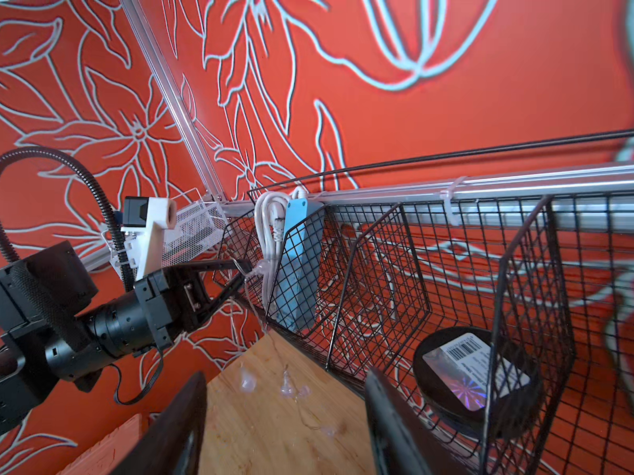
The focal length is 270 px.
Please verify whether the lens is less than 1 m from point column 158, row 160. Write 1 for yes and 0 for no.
1

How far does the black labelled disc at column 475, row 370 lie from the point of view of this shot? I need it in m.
That's 0.222 m.

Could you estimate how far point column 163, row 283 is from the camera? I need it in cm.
Close to 24.0 cm.

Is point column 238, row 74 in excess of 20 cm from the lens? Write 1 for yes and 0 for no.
1

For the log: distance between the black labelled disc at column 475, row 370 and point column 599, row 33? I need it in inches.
My estimate is 8.4 in.

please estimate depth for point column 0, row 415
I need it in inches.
Roughly 8.9 in.

